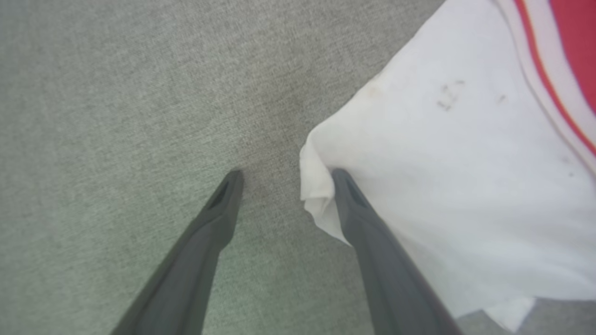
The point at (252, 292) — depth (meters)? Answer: 0.102
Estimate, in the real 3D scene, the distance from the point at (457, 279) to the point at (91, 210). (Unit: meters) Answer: 0.172
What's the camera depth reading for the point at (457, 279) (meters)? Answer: 0.096
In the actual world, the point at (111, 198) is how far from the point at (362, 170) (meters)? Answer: 0.116
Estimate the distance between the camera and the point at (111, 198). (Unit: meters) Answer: 0.106
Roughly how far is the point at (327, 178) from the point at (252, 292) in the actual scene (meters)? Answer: 0.062
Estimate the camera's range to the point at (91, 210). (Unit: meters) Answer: 0.107
